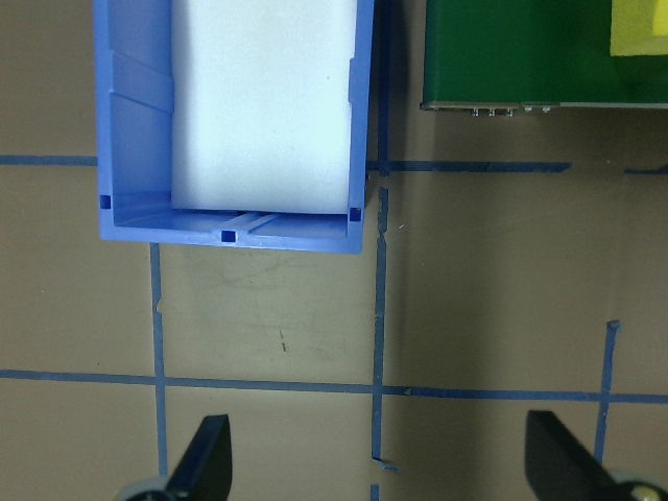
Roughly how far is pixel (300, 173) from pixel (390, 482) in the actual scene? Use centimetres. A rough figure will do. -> It's about 36 centimetres.
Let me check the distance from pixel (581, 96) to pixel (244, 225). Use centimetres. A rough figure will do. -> I get 30 centimetres.
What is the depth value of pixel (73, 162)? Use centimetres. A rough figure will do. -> It's about 51 centimetres away.
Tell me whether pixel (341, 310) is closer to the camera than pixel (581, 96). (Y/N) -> N
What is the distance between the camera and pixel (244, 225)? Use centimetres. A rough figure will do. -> Maybe 39 centimetres.
